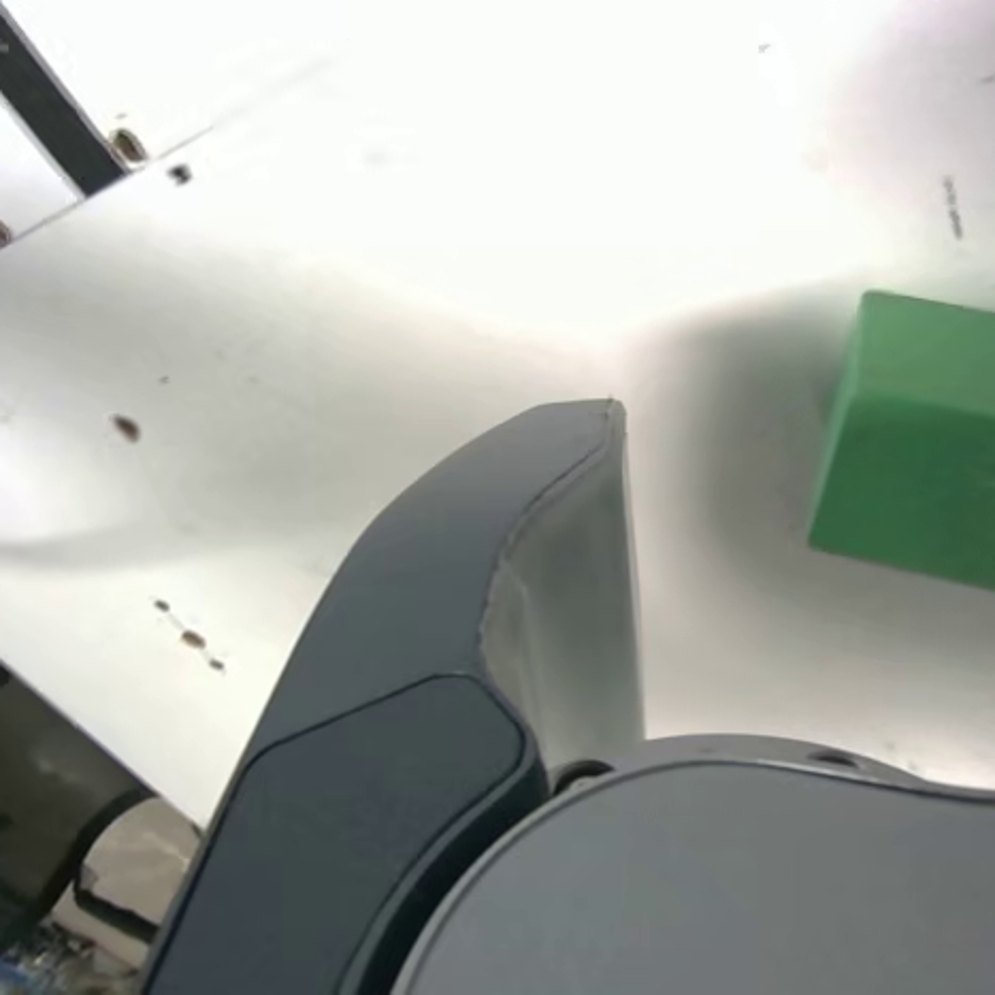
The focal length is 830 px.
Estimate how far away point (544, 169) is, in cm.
17.6
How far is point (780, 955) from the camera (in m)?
0.051
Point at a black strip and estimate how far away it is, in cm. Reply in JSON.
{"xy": [26, 86], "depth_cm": 19.9}
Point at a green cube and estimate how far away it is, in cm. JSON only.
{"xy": [947, 437], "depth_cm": 14.4}
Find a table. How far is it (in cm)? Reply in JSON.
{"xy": [369, 229], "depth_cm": 19.8}
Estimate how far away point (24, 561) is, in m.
0.351
